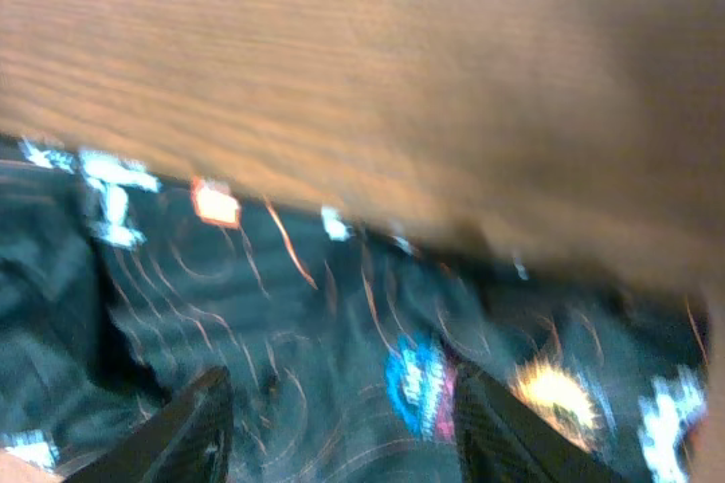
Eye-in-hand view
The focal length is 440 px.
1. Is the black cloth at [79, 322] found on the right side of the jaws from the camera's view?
No.
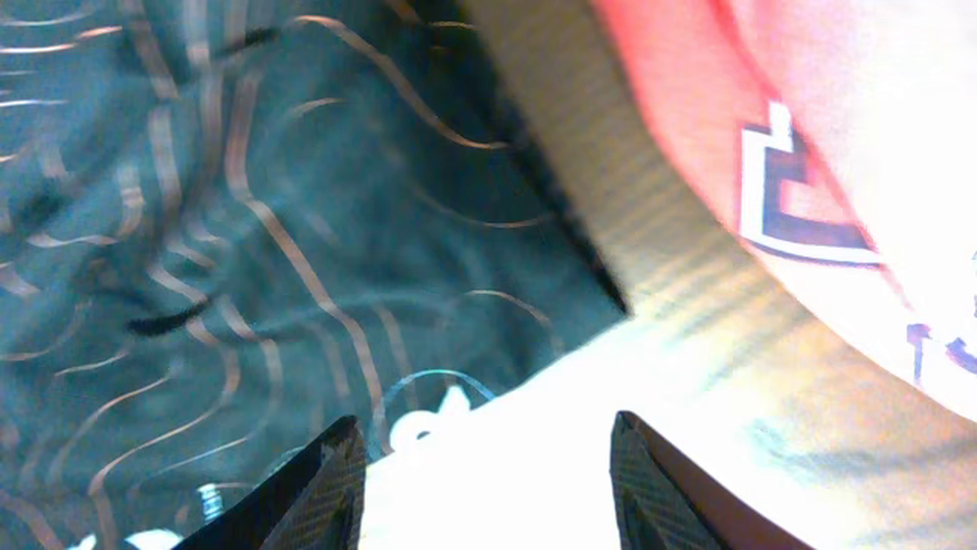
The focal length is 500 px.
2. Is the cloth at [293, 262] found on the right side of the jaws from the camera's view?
No.
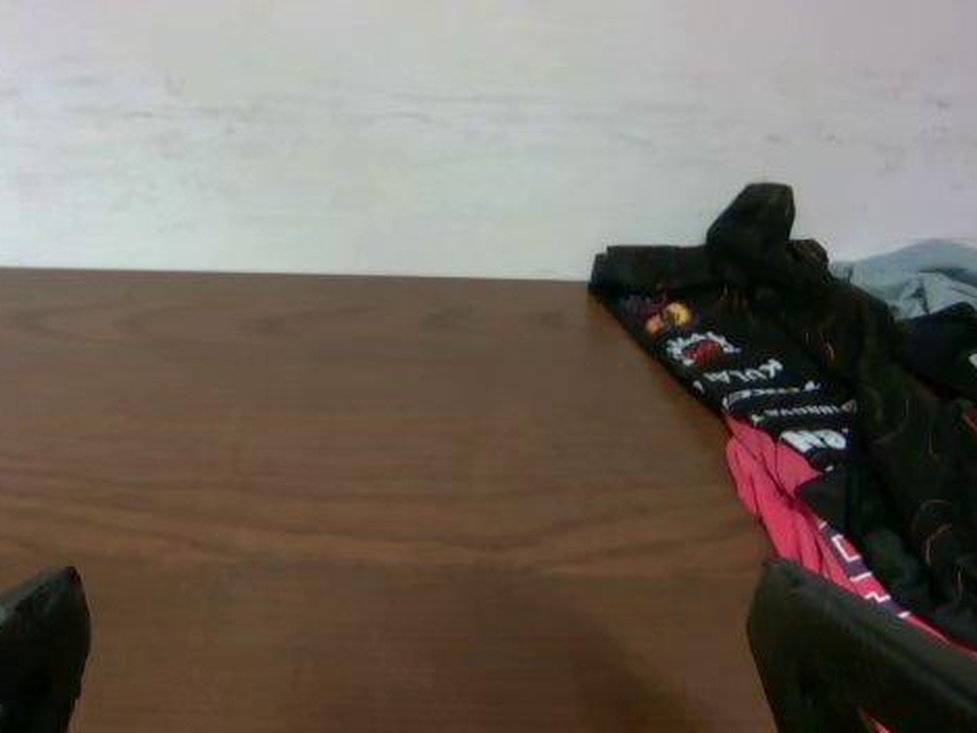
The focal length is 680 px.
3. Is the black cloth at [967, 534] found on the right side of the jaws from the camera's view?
Yes.
